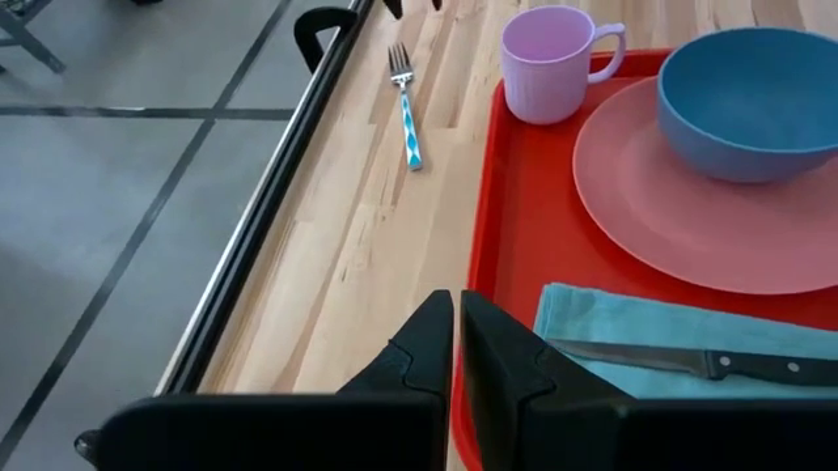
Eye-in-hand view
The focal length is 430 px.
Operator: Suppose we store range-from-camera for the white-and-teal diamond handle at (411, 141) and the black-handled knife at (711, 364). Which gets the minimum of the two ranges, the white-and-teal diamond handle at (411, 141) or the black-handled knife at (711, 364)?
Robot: The black-handled knife.
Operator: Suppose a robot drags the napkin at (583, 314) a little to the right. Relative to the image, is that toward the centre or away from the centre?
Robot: Away from the centre.
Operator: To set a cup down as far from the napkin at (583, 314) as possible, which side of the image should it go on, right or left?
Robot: Left.
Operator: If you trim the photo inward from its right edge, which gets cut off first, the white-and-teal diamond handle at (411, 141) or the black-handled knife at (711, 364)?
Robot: The black-handled knife.
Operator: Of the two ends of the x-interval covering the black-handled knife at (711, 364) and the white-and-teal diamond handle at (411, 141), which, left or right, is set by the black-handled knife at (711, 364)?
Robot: Right.
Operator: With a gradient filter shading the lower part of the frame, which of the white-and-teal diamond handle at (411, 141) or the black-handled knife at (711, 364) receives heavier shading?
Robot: The black-handled knife.
